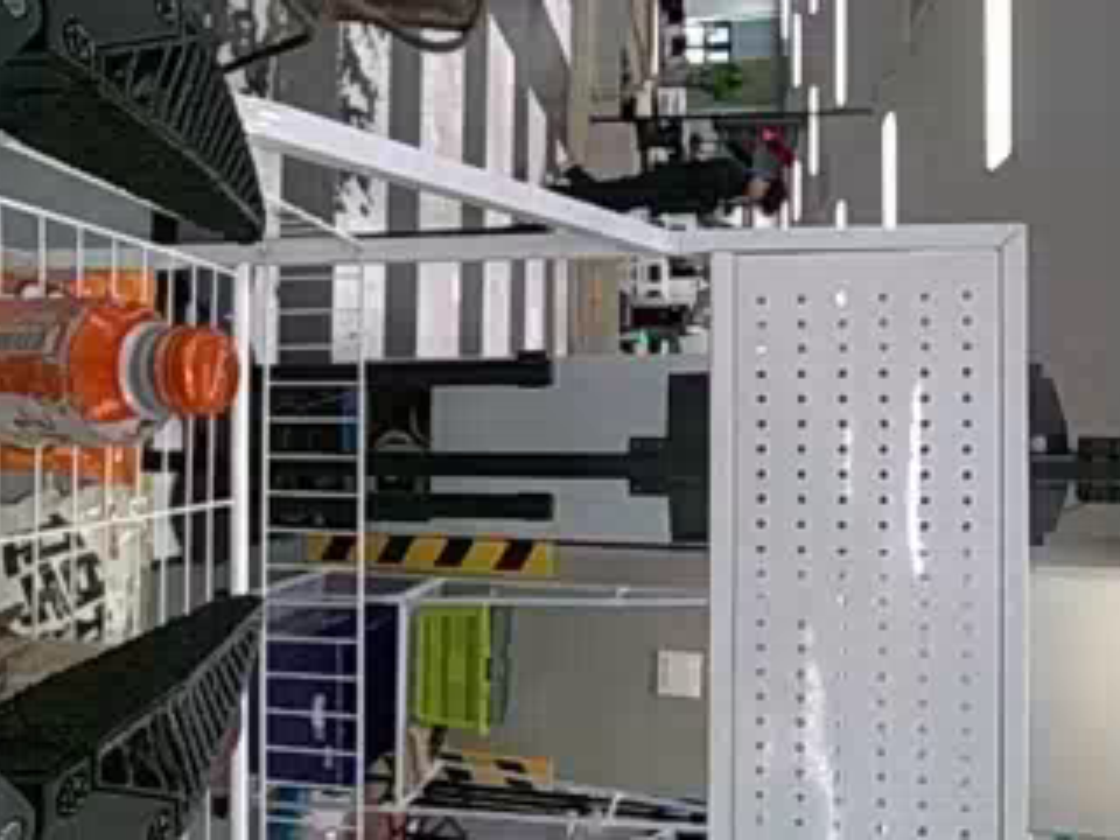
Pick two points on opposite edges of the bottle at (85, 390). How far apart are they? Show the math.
Physical size ≈ 6.1 cm
Endpoints: (85, 302), (85, 446)
Size in the image = 446 − 302 = 144 px
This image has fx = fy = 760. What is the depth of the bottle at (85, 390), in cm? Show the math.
Distance from the camera = focal length × physical size / size in the image = 760 × 6.1 / 144 = 32.2 cm
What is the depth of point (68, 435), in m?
0.323
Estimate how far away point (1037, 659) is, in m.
1.927
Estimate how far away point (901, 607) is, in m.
0.487
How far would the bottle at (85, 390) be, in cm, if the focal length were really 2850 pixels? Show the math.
Distance from the camera = focal length × physical size / size in the image = 2850 × 6.1 / 144 = 120.7 cm
